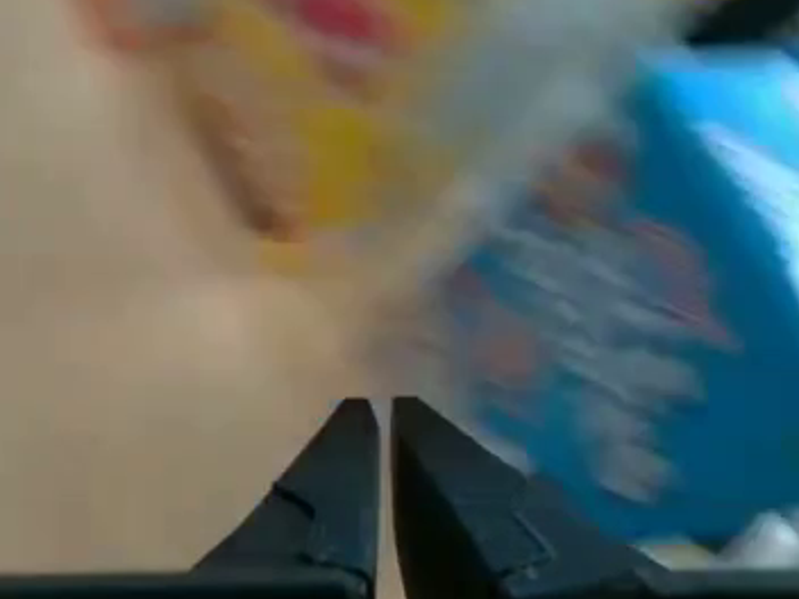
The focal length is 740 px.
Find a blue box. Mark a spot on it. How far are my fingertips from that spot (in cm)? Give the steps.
Where the fingertips would meet: at (391, 426), depth: about 10.9 cm
Blue box: at (725, 346), depth: about 10.9 cm
Ahead = object depth - fingertip depth = 10.9 - 10.9 = 0.0 cm
Right of the fingertips: about 5.0 cm
Down from the fingertips: about -1.2 cm
Total distance = sqrt(ahead^2 + right^2 + down^2) = sqrt(0.0^2 + 5.0^2 + (-1.2)^2) = 5.1 cm
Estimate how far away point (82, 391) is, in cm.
17.8
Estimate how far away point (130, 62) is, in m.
0.229
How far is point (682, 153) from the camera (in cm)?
10.9
